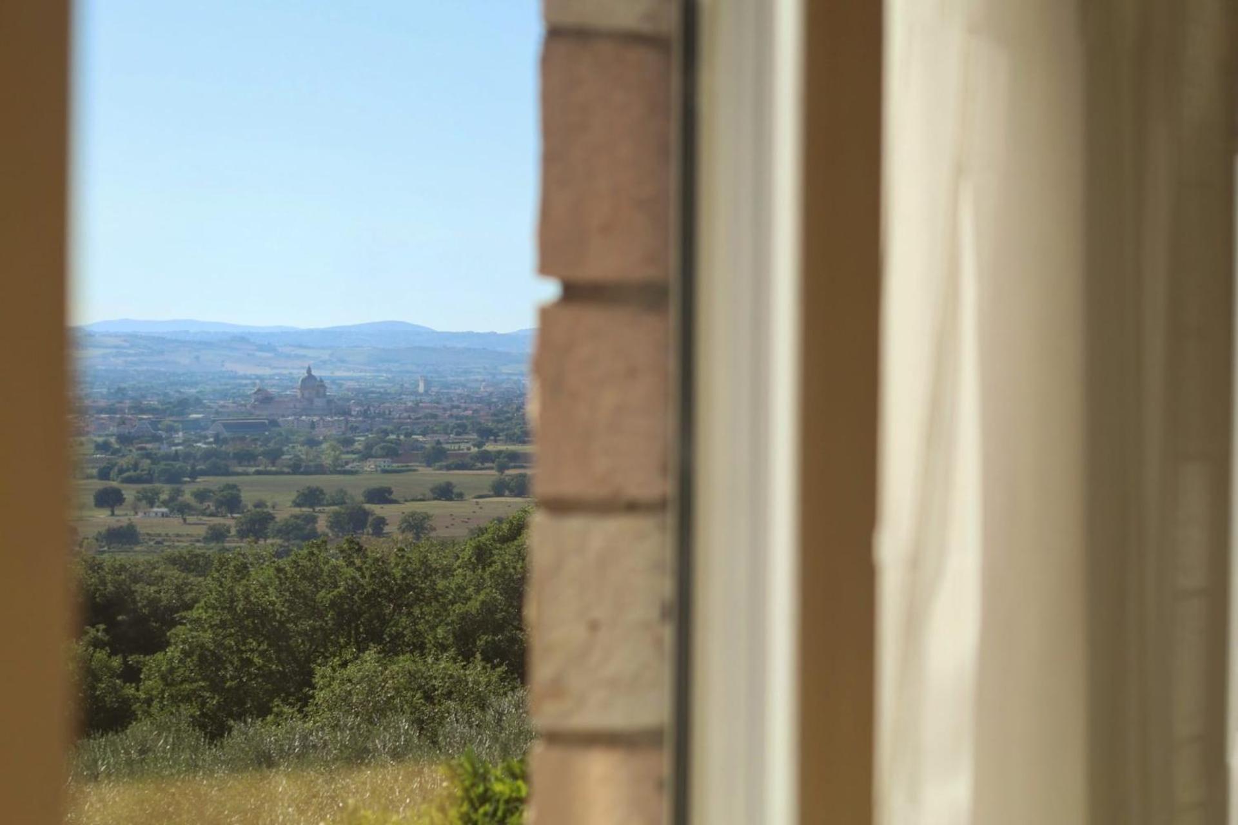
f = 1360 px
**What distance separates the surface at 860,448 from the camera?**
Roughly 33.6 centimetres

**What distance separates the surface at 1207,669 from the camera?**
Roughly 33.6 centimetres

**What distance separates the stone block at 605,158 from the camera?**
Roughly 35.6 centimetres

**What distance separates the surface at 847,709 from the camera?**
Roughly 33.5 centimetres

**What distance separates the surface at 834,489 from the camera?**
Roughly 33.6 centimetres

